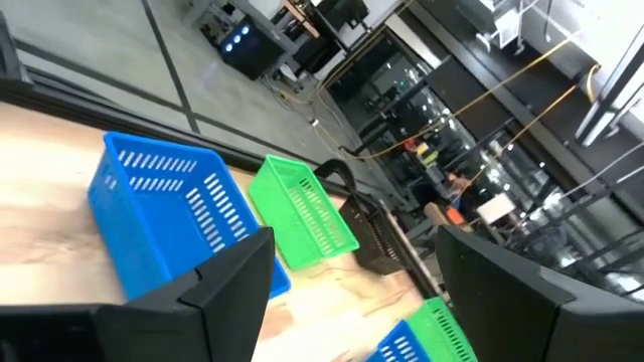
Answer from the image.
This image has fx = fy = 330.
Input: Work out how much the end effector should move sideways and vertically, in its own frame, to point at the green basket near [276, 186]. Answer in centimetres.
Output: Left by 7.3 cm, then down by 8.9 cm
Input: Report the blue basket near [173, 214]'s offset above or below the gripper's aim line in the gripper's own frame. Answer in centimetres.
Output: Down by 7.6 cm
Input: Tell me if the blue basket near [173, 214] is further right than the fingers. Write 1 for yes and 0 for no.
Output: 0
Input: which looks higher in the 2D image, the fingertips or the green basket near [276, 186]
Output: The green basket near [276, 186]
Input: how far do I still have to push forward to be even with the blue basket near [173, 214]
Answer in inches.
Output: 7.1 in
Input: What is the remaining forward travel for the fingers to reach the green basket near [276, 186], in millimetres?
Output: 293 mm
